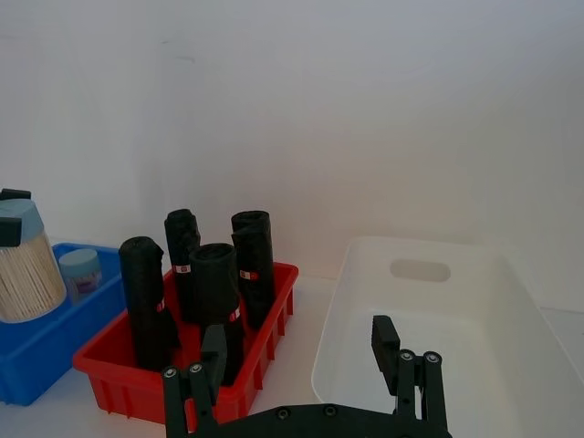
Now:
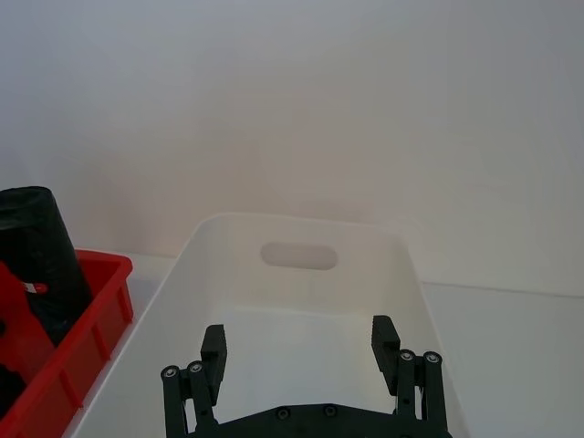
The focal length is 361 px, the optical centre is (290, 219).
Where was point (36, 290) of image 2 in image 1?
[250, 277]
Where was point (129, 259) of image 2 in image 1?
[296, 268]
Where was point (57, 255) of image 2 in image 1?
[266, 254]
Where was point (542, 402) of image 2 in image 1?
out of view
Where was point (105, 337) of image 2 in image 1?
[283, 318]
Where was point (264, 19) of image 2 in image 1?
[399, 107]
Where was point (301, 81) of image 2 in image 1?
[422, 145]
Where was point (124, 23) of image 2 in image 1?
[304, 112]
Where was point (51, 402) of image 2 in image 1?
[265, 347]
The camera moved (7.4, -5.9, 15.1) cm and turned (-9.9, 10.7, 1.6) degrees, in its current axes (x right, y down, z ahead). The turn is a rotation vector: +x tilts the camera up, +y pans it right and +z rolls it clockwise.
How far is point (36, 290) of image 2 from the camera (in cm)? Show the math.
In image 1: (250, 277)
Lens distortion: small
Corrected for the turn = (250, 277) rotated by (9.9, -10.7, -1.6) degrees = (181, 217)
Parallax in x = 181 - 36 = 145 px
Pixels from centre = 181 - 290 = -109 px
Depth = (focal length · move right - pixels from centre · move ahead) / parallax = (361 · 7.4 - (-109) · 15.1) / 145 = (2671.4 - (-1645.9)) / 145 = 4317.3 / 145 = 29.8 cm
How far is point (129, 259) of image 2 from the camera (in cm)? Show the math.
In image 1: (296, 268)
Lens distortion: small
Corrected for the turn = (296, 268) rotated by (9.9, -10.7, -1.6) degrees = (229, 206)
Parallax in x = 229 - 129 = 100 px
Pixels from centre = 229 - 290 = -61 px
Depth = (focal length · move right - pixels from centre · move ahead) / parallax = (361 · 7.4 - (-61) · 15.1) / 100 = (2671.4 - (-921.1)) / 100 = 3592.5 / 100 = 35.9 cm
